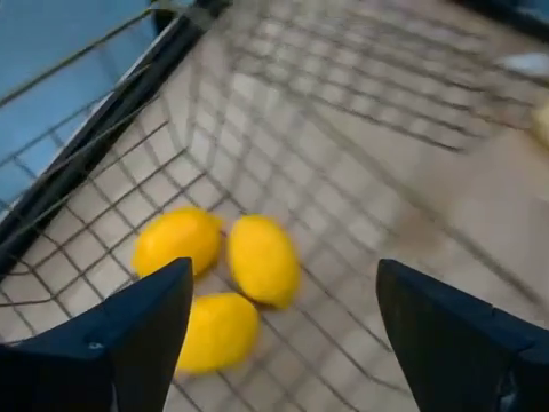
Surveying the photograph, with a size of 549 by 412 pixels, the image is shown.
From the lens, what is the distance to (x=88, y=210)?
301 mm

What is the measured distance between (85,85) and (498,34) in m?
0.430

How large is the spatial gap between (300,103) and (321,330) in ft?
0.681

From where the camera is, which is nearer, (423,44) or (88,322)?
(88,322)

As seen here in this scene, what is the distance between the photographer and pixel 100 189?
309 millimetres

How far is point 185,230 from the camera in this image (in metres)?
0.255

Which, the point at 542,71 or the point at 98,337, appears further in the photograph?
the point at 542,71

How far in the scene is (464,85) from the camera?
1.257 feet

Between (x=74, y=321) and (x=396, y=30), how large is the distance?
16.96 inches

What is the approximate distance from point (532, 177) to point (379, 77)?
0.170 meters

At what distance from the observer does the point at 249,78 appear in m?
0.364

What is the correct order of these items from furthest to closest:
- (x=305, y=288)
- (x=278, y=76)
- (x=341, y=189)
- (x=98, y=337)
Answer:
(x=278, y=76) → (x=341, y=189) → (x=305, y=288) → (x=98, y=337)

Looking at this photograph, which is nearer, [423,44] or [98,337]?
[98,337]

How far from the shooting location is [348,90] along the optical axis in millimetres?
369

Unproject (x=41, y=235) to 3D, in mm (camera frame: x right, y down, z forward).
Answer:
(-190, 24, 289)

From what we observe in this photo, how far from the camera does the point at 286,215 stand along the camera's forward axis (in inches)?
12.47

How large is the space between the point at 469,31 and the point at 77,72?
40.8cm

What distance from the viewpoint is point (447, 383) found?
0.072 meters

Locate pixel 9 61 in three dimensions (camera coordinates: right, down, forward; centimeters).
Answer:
(-25.8, -14.1, 34.5)

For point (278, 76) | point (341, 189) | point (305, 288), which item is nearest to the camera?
point (305, 288)

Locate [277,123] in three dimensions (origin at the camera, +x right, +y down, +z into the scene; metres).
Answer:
(0.002, -0.078, 0.349)

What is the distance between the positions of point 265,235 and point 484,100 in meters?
0.276

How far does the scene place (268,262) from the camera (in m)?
0.254
